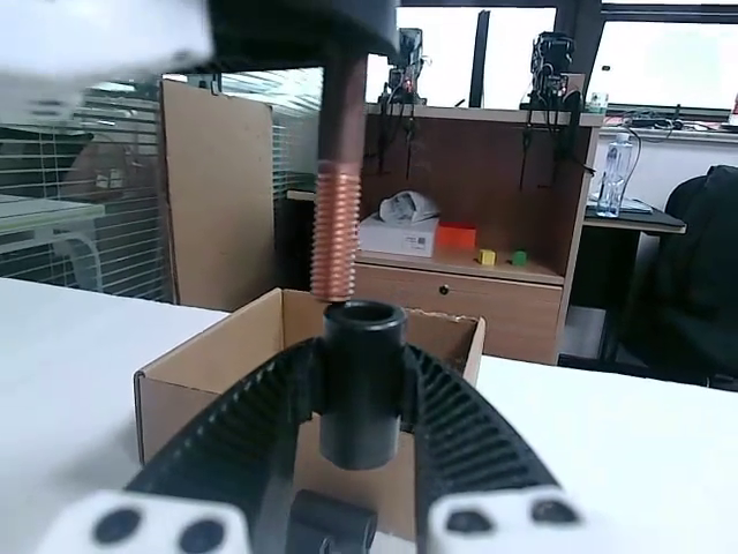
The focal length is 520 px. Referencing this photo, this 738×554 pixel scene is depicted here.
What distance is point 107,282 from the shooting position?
1.179 m

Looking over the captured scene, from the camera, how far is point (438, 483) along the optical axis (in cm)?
8.9

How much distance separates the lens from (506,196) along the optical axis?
5.781 ft

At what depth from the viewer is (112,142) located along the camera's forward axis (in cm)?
114.2

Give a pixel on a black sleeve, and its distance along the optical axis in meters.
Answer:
(361,392), 0.134 meters

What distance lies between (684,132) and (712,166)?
244 mm

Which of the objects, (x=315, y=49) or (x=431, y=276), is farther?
(x=431, y=276)

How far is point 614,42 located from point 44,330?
2877mm

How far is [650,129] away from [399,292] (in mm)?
1890

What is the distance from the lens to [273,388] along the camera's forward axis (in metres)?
0.117

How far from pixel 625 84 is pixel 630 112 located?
0.140 meters

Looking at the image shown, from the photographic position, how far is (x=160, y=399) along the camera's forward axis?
25.7cm

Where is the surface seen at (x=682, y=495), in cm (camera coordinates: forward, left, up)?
(28.6, -16.7, -12.0)

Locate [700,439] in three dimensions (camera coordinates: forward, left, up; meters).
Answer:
(0.351, -0.217, -0.109)

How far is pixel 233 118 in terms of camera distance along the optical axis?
149.6cm

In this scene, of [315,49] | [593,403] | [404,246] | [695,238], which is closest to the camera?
[315,49]

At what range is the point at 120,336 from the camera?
0.437 meters

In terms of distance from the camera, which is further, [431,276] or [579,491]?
[431,276]

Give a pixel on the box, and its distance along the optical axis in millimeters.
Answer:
(197, 392), 250 millimeters
